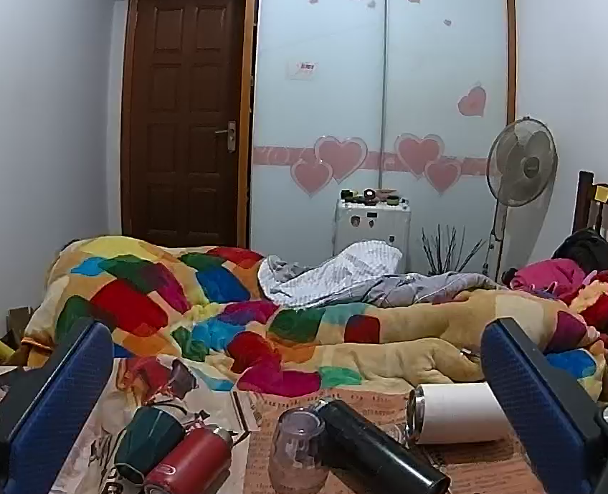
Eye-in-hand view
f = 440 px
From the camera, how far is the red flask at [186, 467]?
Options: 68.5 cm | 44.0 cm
44.0 cm
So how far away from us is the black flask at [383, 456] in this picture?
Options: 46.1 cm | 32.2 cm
46.1 cm
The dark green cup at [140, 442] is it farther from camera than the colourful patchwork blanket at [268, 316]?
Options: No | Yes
No
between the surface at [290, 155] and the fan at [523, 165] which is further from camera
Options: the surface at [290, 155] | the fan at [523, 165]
the surface at [290, 155]
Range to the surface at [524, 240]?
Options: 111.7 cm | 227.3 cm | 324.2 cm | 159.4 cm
227.3 cm
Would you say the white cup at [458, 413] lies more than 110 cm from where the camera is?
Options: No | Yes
No
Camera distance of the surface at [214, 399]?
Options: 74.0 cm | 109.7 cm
74.0 cm
